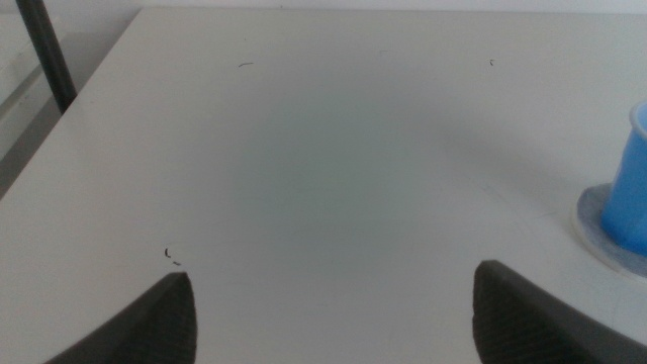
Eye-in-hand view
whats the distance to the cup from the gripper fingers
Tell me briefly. Roughly 0.236 metres.
